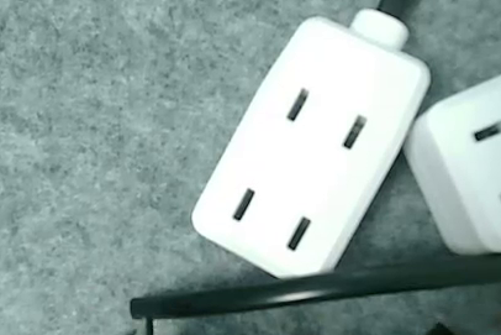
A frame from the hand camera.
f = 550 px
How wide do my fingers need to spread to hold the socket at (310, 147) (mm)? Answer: 30 mm
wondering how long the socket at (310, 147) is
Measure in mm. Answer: Roughly 56 mm.
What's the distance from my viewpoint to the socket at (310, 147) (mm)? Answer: The camera is 106 mm from the socket at (310, 147).
